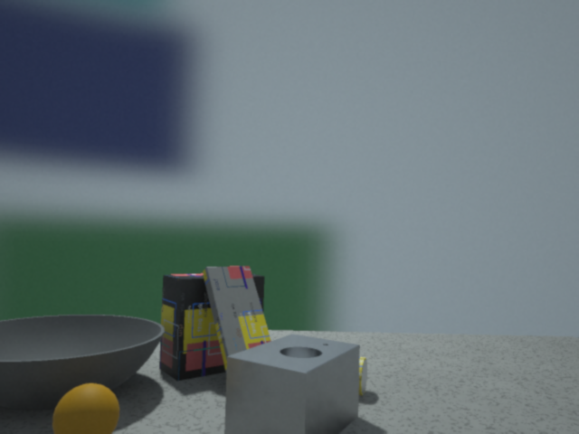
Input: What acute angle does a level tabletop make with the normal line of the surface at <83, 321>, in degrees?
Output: 22
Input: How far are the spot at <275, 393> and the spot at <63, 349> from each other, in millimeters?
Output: 273
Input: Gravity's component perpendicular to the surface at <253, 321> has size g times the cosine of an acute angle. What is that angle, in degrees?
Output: 57
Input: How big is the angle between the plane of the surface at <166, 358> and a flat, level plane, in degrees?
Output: 90
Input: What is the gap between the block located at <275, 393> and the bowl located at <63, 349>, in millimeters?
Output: 87
